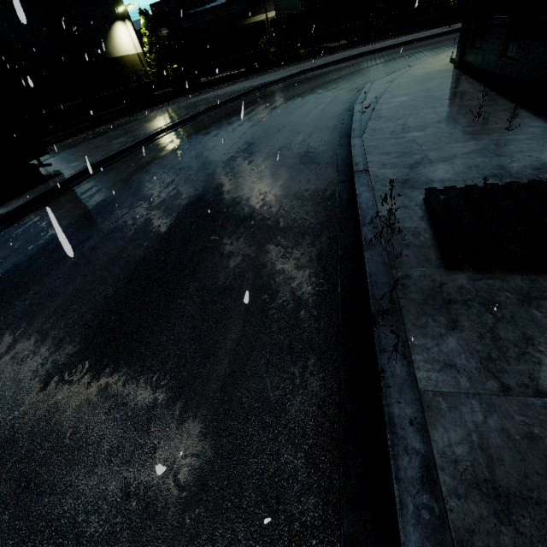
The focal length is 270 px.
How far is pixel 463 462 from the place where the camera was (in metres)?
2.10

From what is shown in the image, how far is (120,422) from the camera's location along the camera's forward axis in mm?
3170

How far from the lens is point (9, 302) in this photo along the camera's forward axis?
5551mm

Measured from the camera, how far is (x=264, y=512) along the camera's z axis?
2316 mm

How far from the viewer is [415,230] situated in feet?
14.2

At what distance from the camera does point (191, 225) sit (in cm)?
658

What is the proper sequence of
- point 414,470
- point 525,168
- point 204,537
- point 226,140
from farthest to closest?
point 226,140 > point 525,168 > point 204,537 > point 414,470

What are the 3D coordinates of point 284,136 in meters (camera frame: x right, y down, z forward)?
(0.42, -5.38, 10.73)

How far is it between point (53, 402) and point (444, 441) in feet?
14.6

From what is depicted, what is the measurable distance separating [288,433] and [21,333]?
497 cm

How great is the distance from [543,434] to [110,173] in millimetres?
14298

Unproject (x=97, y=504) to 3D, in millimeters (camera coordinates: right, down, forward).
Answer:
(-1667, 2194, 2596)

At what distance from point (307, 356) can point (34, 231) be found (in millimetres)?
9410

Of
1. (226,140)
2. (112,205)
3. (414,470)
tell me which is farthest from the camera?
(226,140)

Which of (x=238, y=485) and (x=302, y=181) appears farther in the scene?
(x=302, y=181)

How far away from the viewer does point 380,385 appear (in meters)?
2.65

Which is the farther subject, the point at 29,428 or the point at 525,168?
the point at 525,168

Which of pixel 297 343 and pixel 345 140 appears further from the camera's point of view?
pixel 345 140

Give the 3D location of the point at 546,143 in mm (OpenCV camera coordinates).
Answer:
(5636, -2690, 5645)

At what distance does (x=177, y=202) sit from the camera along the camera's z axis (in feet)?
25.5

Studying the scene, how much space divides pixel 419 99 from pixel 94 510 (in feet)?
43.4

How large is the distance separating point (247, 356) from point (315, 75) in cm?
2541

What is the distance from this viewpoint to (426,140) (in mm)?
6977
